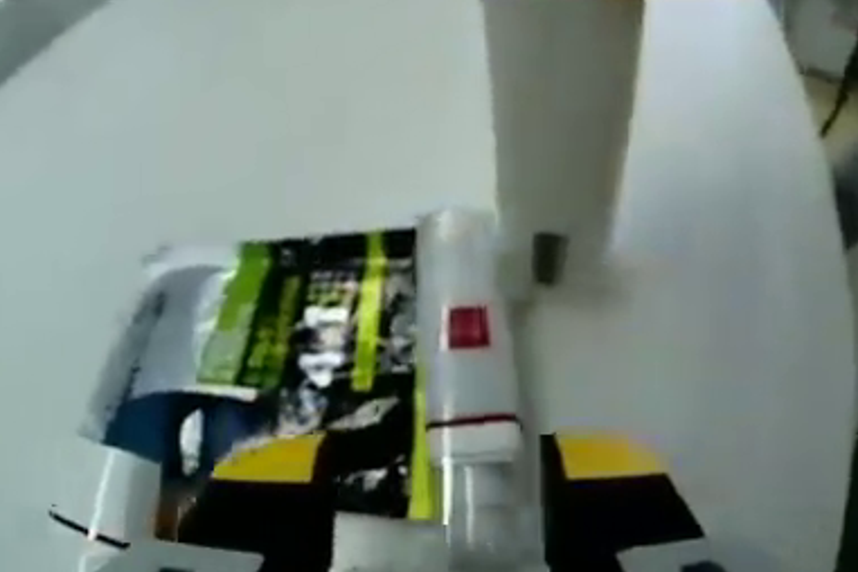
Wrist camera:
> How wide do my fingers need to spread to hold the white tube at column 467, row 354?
2.7 centimeters
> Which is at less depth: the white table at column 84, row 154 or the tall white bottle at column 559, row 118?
the tall white bottle
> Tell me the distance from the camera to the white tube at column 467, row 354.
13.8 centimeters
